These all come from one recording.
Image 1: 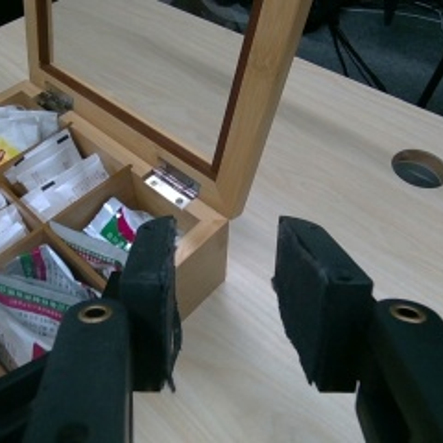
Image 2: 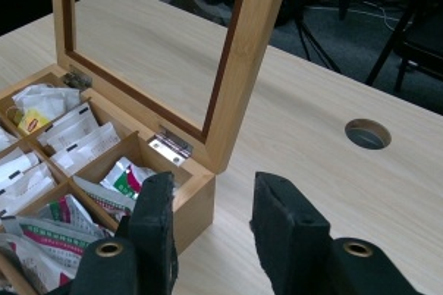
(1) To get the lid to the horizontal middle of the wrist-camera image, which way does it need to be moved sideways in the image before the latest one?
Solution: right
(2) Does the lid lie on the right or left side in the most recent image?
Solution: left
